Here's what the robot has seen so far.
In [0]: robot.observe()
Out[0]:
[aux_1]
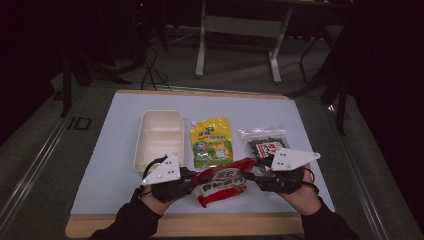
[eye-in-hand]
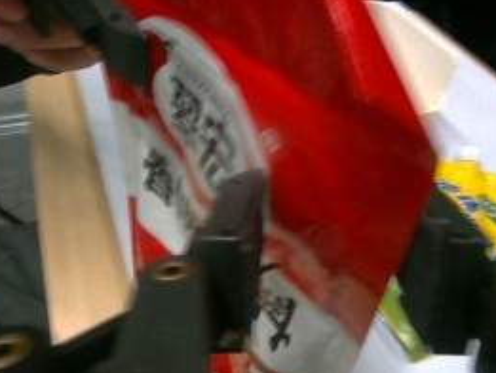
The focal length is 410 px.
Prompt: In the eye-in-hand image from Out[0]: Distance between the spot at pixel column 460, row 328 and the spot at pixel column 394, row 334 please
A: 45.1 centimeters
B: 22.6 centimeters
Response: B

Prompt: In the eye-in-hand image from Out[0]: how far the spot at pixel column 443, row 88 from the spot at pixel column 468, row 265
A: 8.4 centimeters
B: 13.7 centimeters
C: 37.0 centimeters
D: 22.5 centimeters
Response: C

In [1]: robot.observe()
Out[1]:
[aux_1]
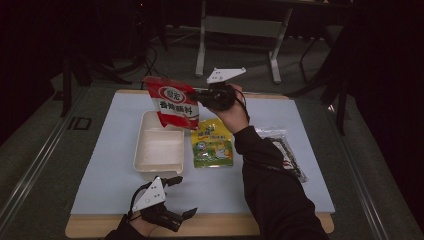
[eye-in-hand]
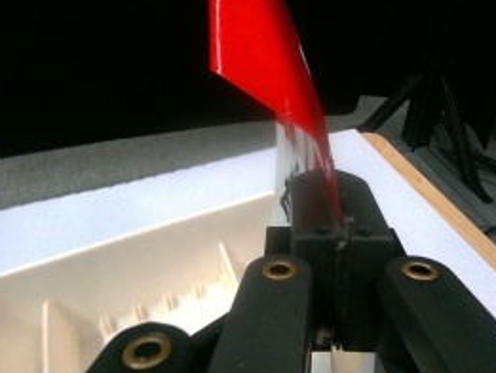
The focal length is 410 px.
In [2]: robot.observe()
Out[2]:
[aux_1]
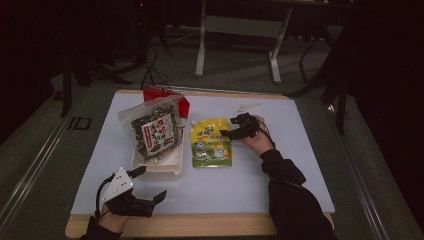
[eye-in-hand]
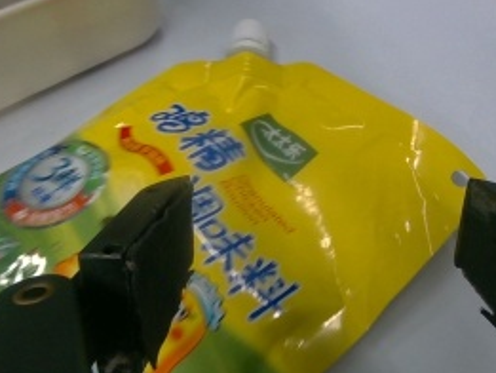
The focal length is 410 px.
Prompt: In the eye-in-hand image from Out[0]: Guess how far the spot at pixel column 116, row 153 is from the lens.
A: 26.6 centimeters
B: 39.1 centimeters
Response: B

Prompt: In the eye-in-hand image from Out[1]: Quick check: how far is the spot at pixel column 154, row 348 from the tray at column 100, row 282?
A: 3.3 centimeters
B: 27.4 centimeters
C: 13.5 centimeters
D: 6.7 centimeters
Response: B

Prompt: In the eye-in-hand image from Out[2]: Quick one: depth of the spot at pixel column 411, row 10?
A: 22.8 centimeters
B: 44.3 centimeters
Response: A

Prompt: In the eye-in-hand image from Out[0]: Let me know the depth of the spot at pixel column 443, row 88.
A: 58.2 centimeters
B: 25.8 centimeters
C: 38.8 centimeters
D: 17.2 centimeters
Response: C

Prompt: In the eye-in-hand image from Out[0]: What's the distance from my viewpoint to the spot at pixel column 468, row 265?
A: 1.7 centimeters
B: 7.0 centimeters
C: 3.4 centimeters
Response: B

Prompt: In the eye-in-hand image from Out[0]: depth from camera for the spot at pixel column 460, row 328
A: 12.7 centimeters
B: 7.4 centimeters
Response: B

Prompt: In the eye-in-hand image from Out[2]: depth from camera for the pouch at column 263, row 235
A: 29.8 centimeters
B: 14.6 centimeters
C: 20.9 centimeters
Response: B

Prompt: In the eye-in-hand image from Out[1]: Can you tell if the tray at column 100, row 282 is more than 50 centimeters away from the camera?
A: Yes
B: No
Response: B

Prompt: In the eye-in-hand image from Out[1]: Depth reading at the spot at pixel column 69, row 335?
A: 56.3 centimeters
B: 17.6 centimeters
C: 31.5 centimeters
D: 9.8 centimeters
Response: C

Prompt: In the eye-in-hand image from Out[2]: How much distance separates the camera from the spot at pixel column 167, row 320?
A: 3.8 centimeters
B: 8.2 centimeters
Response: B

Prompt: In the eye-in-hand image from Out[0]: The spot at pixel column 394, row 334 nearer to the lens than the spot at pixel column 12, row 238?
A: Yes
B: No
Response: A

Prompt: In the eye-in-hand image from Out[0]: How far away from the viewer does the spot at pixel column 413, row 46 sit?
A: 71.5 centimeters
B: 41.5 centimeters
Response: B

